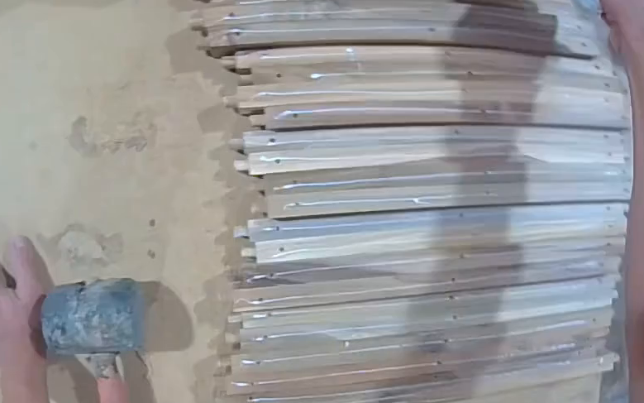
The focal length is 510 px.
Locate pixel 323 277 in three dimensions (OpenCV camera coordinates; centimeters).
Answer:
(0.2, 7.0, 46.4)

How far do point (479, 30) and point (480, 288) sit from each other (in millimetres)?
262

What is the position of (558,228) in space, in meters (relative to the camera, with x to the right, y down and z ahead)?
(0.250, 0.021, 0.497)

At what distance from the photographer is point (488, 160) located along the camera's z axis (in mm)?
484

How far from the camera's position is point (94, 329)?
1.299 ft

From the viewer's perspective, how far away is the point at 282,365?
460mm

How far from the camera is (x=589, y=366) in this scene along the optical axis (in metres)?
0.51

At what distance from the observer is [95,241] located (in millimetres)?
467

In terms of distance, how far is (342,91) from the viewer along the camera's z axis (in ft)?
1.53

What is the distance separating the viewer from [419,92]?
0.47m

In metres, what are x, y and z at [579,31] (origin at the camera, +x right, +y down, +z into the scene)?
(0.283, -0.197, 0.492)

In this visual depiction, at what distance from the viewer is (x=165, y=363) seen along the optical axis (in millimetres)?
474

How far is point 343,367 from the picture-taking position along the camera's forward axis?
1.537ft
